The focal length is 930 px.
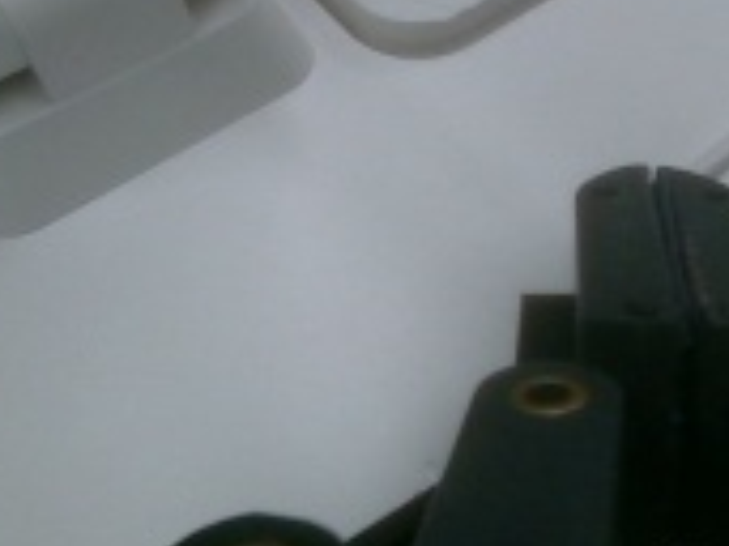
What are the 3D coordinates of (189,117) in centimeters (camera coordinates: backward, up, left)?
(-12.6, 2.0, 2.2)

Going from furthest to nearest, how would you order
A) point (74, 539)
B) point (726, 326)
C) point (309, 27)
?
point (309, 27) → point (74, 539) → point (726, 326)

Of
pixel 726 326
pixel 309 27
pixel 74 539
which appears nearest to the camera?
pixel 726 326

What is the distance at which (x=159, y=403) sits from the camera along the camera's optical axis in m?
0.111

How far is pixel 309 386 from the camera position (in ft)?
0.361

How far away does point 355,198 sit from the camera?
12.2 cm

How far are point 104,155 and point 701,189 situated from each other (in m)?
0.073

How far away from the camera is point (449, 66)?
0.130 metres

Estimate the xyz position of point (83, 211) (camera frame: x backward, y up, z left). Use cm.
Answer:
(-12.4, 0.8, 3.4)

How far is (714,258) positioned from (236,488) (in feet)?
0.184

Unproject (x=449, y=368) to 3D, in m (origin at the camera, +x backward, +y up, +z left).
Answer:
(-0.109, -0.011, -0.010)

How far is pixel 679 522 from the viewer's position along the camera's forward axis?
0.248ft

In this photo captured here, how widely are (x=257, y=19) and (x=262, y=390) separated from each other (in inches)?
1.90

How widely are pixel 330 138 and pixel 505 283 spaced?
32 mm

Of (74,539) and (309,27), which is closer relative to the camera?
(74,539)

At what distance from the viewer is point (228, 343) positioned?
4.48 inches

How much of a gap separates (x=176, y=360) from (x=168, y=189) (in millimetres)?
24

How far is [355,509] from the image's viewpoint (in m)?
0.103

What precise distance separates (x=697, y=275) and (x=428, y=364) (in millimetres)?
40

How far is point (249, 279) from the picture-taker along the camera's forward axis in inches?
4.63

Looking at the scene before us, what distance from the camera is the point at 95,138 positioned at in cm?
12.0

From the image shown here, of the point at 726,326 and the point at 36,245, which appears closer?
the point at 726,326

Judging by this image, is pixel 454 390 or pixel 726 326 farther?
pixel 454 390
